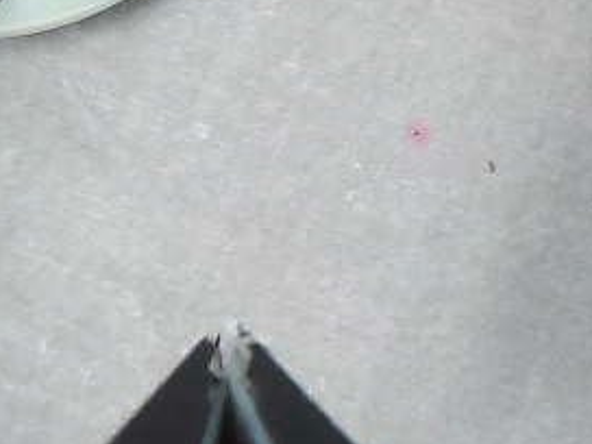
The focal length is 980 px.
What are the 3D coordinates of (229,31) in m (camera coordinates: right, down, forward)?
(-0.031, -0.090, 0.459)

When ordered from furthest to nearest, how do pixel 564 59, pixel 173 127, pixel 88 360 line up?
1. pixel 564 59
2. pixel 173 127
3. pixel 88 360

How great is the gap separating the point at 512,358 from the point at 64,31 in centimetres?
25.0

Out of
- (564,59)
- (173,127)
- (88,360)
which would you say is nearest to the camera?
(88,360)

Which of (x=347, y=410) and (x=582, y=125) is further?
(x=582, y=125)

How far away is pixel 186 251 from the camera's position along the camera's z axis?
0.429m

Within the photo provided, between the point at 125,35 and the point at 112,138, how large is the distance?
0.052m

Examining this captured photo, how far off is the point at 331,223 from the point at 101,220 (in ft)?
0.336

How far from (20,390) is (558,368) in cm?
22.8

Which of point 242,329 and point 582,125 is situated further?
point 582,125

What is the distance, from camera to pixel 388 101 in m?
0.459

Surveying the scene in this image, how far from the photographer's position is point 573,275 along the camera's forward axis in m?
0.446

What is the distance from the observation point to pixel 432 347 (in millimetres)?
431

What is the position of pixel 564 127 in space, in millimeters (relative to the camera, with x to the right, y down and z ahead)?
(125, -45, 465)

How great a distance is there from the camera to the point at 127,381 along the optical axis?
1.349 feet

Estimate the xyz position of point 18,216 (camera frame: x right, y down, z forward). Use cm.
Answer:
(-12.2, -0.2, 42.4)

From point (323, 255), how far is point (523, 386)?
101mm

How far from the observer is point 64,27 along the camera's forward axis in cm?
45.0

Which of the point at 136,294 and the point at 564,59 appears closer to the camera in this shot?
the point at 136,294

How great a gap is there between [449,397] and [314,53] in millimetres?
168

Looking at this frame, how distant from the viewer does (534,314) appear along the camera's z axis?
0.440 meters

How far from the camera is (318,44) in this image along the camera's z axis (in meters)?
0.463

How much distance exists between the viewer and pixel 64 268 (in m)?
0.421
